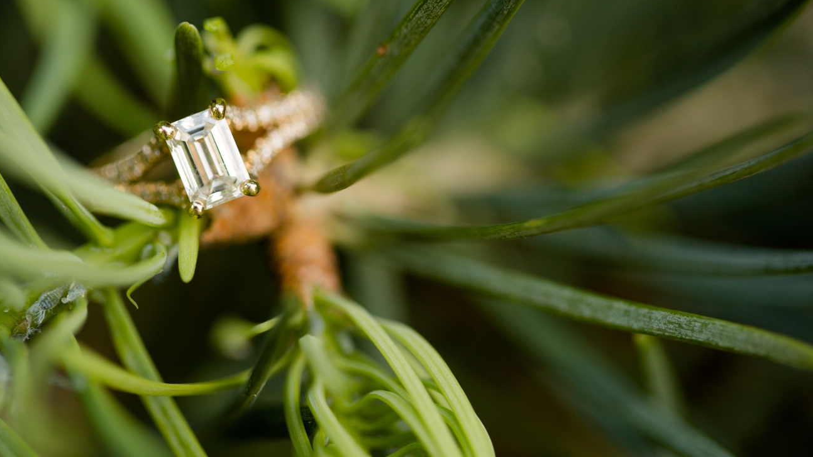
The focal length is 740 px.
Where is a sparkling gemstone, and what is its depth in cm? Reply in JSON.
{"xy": [207, 158], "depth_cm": 6.0}
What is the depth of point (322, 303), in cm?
6.8
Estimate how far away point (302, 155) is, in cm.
8.4
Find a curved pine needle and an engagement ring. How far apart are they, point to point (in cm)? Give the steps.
Curved pine needle: pixel (138, 382), depth ≈ 5.6 cm
Engagement ring: pixel (216, 150), depth ≈ 6.1 cm
Difference in the image plane ≈ 1.8 cm
Depth difference = 6.1 - 5.6 = 0.5 cm
Total distance = sqrt(difference in the image plane^2 + depth difference^2) = sqrt(1.8^2 + 0.5^2) = 1.9 cm
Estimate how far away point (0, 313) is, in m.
0.056
